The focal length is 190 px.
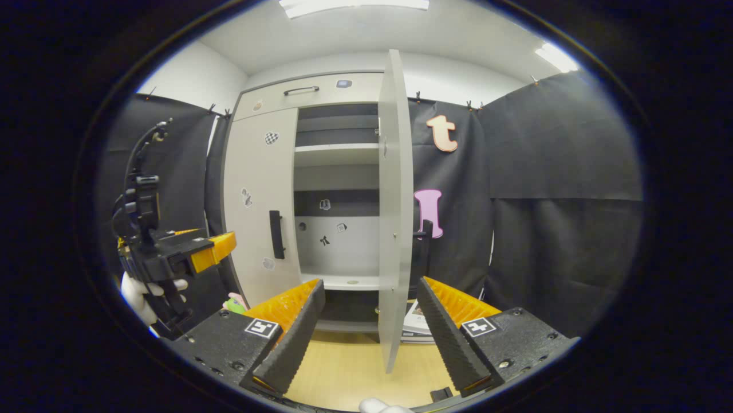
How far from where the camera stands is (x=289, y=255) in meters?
0.477

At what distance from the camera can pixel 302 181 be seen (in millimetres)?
778

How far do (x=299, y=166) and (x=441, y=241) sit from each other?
2.982 feet

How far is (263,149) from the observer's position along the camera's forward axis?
1.457ft

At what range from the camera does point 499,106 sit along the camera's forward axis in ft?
2.537

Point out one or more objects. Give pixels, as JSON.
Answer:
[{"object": "counter", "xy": [343, 373]}]

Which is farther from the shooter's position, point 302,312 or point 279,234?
point 279,234

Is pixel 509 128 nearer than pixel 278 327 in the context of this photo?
No

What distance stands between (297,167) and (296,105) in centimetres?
36.9

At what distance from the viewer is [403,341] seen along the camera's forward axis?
1.737 ft

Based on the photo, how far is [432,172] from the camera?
1.008 m

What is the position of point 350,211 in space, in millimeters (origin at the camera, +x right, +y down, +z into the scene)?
(-79, 3, 802)

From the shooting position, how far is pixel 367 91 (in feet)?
1.435

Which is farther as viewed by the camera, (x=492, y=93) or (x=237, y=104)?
(x=492, y=93)

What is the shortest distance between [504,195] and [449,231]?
1.426ft

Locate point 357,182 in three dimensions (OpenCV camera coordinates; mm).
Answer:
(-48, -136, 776)

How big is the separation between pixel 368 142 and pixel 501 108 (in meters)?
0.945

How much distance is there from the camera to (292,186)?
46.1 cm
